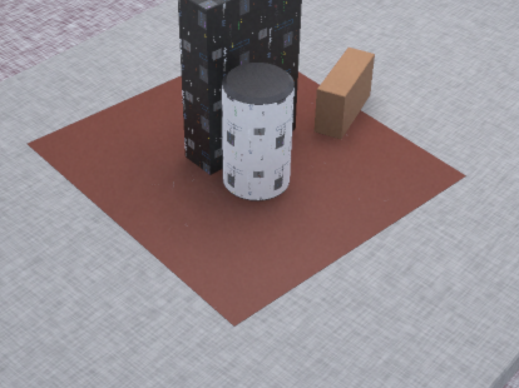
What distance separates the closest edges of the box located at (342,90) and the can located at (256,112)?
72 millimetres

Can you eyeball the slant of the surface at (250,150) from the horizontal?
90°

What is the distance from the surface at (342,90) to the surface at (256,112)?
155 millimetres

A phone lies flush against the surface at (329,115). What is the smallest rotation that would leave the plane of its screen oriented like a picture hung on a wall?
0°

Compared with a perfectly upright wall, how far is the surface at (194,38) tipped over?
0°

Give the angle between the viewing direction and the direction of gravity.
49°

